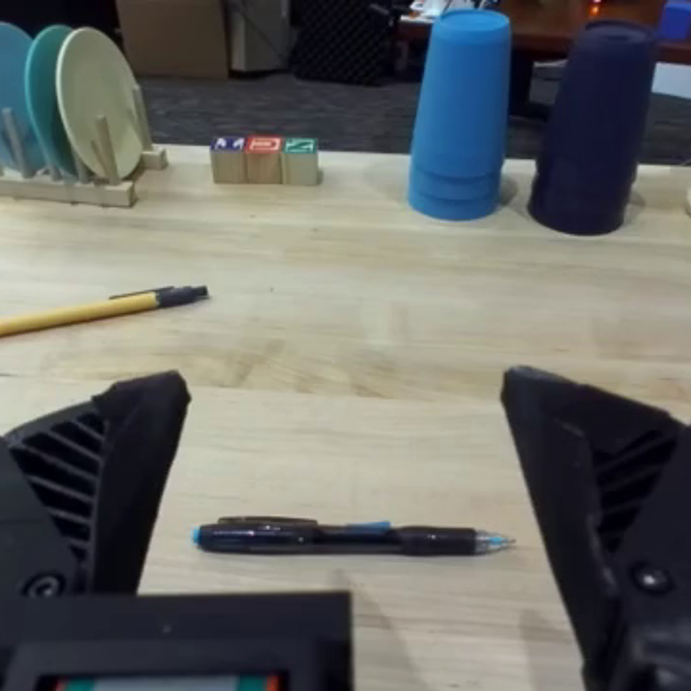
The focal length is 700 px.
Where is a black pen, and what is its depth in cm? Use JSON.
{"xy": [244, 534], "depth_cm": 31.9}
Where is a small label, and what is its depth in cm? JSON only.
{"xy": [300, 144], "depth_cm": 58.2}
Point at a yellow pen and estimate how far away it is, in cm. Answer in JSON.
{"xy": [160, 298], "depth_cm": 45.6}
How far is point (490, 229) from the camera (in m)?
0.540
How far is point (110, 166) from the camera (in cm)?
54.7
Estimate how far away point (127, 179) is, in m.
0.595
